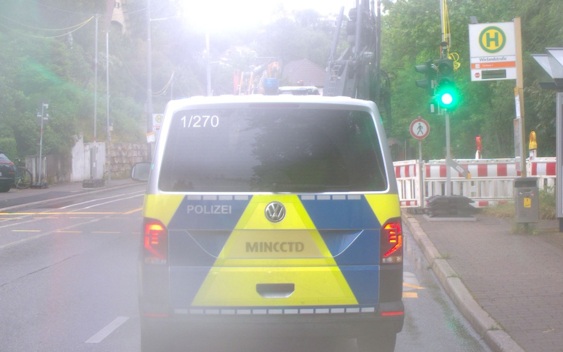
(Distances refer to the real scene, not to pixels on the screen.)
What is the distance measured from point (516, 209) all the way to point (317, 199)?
15.5 metres

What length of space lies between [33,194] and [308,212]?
93.8 feet

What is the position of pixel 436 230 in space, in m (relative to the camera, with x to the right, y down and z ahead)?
(2.63, 0.91, 19.71)

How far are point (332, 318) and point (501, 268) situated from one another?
265 inches

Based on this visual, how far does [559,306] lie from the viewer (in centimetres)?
1081

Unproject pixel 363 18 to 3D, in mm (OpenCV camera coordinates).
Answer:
(4053, -7705, 57235)

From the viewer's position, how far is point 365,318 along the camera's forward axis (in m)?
7.64

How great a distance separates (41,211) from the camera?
88.3ft

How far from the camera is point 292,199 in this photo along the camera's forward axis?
297 inches

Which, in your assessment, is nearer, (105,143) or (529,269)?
(529,269)

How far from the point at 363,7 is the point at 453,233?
130 feet

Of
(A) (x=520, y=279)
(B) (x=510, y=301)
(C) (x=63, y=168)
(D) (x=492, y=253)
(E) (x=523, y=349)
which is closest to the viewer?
(E) (x=523, y=349)

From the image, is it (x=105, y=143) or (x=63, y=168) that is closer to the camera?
(x=63, y=168)

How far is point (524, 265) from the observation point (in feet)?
46.7

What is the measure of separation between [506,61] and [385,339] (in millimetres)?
11581

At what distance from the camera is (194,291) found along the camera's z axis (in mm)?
7600

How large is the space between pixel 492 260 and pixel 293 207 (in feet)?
24.8

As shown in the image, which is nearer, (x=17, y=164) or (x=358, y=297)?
(x=358, y=297)

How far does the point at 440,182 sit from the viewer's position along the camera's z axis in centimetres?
2380

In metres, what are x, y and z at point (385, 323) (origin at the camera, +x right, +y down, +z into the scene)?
(0.68, 0.96, 7.63)

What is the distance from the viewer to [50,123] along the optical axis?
42173mm

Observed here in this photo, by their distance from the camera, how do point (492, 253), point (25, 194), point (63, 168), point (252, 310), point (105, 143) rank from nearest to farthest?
1. point (252, 310)
2. point (492, 253)
3. point (25, 194)
4. point (63, 168)
5. point (105, 143)

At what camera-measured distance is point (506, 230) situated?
758 inches
